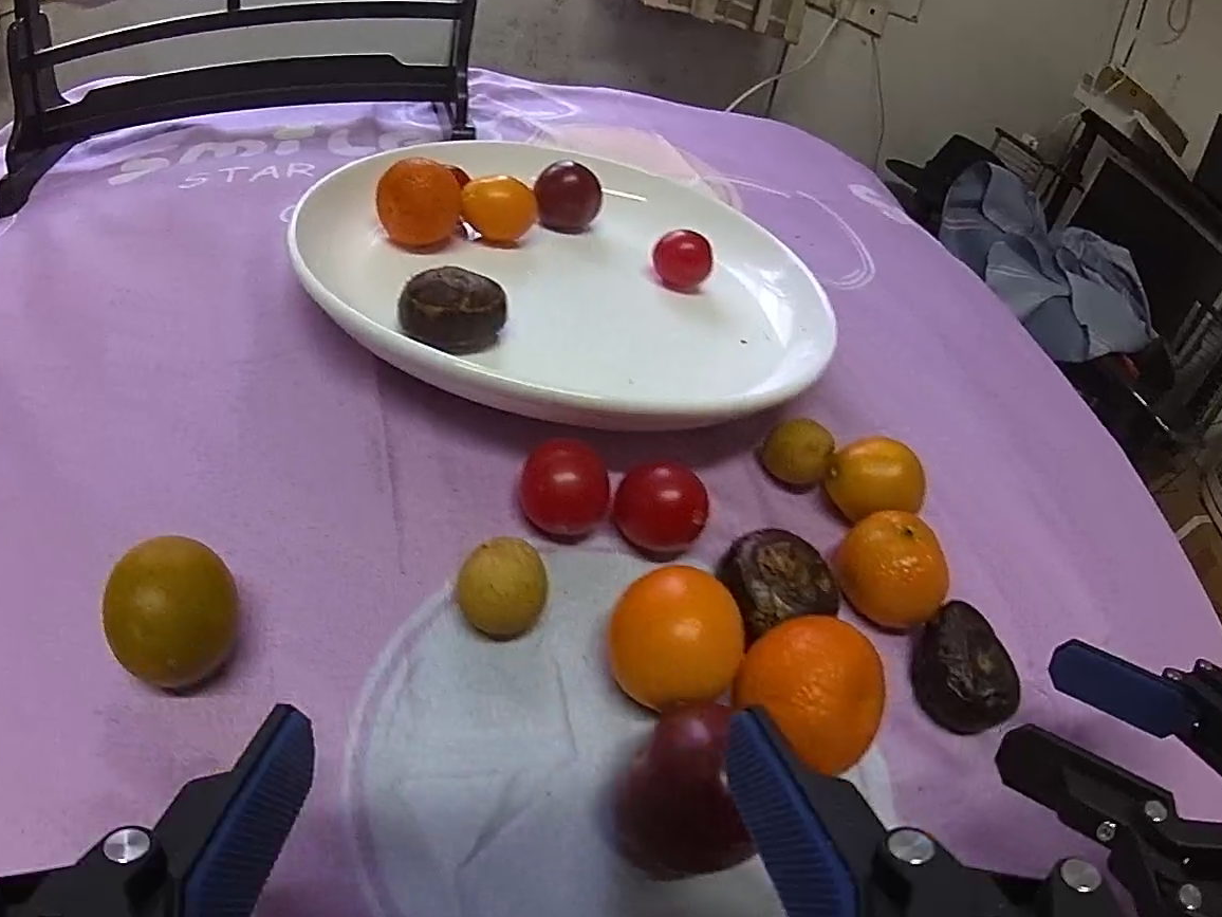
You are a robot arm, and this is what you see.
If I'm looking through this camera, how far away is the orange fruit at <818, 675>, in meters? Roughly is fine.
Around 0.15 meters
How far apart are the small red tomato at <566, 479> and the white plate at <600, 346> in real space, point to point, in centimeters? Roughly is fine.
Around 10 centimeters
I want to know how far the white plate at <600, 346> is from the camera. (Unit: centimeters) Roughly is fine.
Around 26 centimeters
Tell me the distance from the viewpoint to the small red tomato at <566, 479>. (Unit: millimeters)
Around 193 millimeters
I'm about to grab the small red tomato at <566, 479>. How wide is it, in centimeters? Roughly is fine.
Around 3 centimeters
